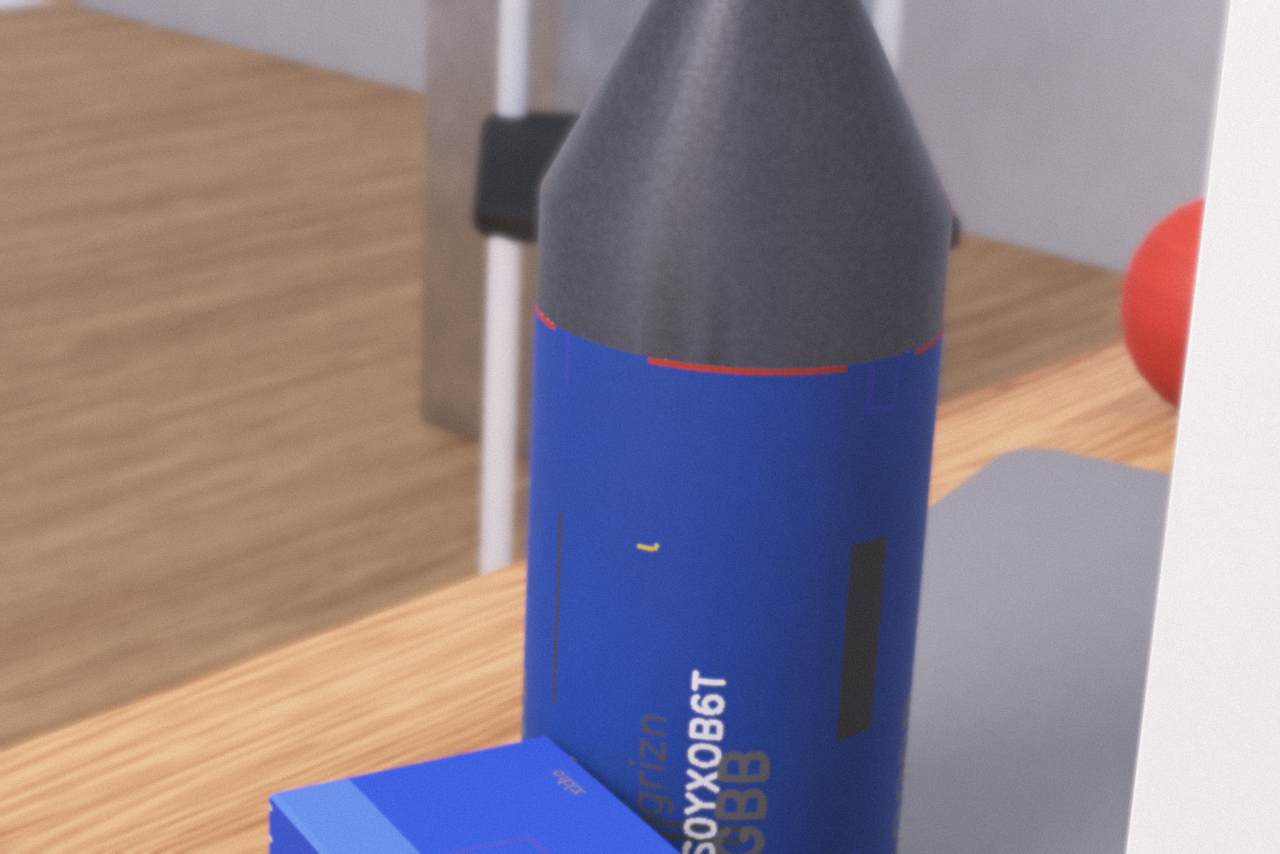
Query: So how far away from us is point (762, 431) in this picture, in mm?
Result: 351
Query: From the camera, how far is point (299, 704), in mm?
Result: 472
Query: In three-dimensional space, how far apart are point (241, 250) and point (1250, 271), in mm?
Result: 3588
